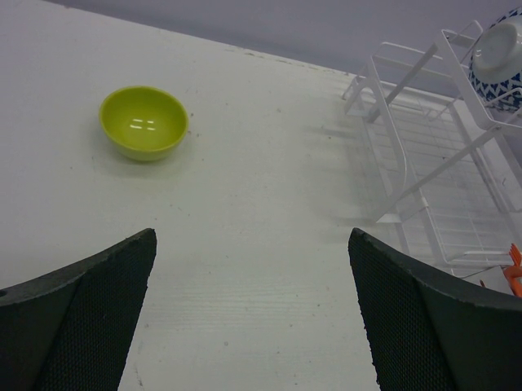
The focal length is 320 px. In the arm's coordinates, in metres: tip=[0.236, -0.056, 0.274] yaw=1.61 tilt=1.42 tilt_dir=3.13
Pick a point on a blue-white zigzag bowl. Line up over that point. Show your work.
Blue-white zigzag bowl: at (498, 61)
Spot straight below the gripper: (184, 339)
Offset right in the image ~ 0.268 m
Offset up in the image ~ 0.244 m
Image right, in the arm's axes = (cos(yaw), sin(yaw)) = (cos(1.61), sin(1.61)) = (-0.039, 0.999)
Image up, in the arm's axes = (-sin(yaw), cos(yaw)) = (-0.999, -0.039)
Move = offset right * image right + offset up * image up = 0.268 * (-0.039, 0.999) + 0.244 * (-0.999, -0.039) = (-0.254, 0.258) m
Target = tip + move = (0.236, -0.056) + (-0.254, 0.258) = (-0.018, 0.202) m
Distance to move = sqrt((-0.254)**2 + 0.258**2) = 0.362 m
Already lined up (within 0.02 m)? 0.362 >= 0.02, so no
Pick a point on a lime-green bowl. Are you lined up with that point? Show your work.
Lime-green bowl: at (144, 123)
Spot straight below the gripper: (184, 339)
Offset right in the image ~ -0.096 m
Offset up in the image ~ 0.279 m
Image right, in the arm's axes = (cos(yaw), sin(yaw)) = (cos(1.61), sin(1.61)) = (-0.039, 0.999)
Image up, in the arm's axes = (-sin(yaw), cos(yaw)) = (-0.999, -0.039)
Move = offset right * image right + offset up * image up = -0.096 * (-0.039, 0.999) + 0.279 * (-0.999, -0.039) = (-0.275, -0.107) m
Target = tip + move = (0.236, -0.056) + (-0.275, -0.107) = (-0.039, -0.163) m
Distance to move = sqrt((-0.275)**2 + (-0.107)**2) = 0.295 m
Lined up (within 0.02 m)? 0.295 >= 0.02, so no
